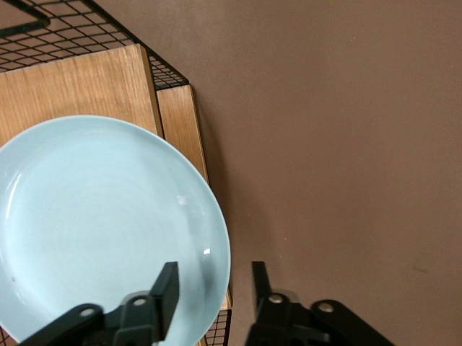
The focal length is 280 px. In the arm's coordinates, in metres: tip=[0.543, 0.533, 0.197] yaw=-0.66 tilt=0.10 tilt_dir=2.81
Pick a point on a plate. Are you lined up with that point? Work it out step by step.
Plate: at (103, 203)
Going straight down, the gripper lands at: (218, 262)
Offset right in the image ≈ -0.085 m
Offset up in the image ≈ 0.034 m
Image right, in the arm's axes = (cos(yaw), sin(yaw)) = (cos(-0.66), sin(-0.66)) = (0.790, -0.613)
Image up, in the arm's axes = (-sin(yaw), cos(yaw)) = (0.613, 0.790)
Move = offset right * image right + offset up * image up = -0.085 * (0.790, -0.613) + 0.034 * (0.613, 0.790) = (-0.046, 0.079) m
New position = tip + move = (0.543, 0.533) + (-0.046, 0.079) = (0.497, 0.612) m
Distance to move = sqrt((-0.046)^2 + 0.079^2) = 0.091 m
Lined up (within 0.02 m)? 0.091 >= 0.02, so no
